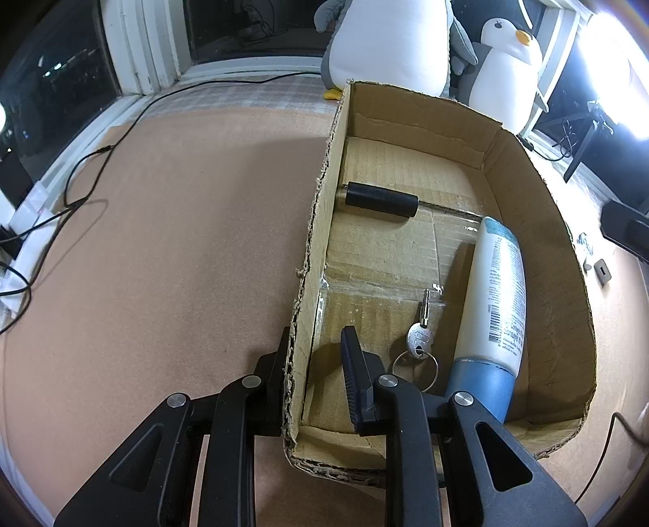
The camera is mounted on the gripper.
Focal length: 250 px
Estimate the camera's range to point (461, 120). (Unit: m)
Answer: approx. 0.181m
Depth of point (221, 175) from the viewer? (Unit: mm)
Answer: approx. 191mm
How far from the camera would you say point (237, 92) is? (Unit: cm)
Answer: approx. 28.6cm
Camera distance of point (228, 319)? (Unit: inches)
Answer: approx. 5.4in
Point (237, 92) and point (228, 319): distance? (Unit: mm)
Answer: approx. 333mm
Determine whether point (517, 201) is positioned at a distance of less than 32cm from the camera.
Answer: yes
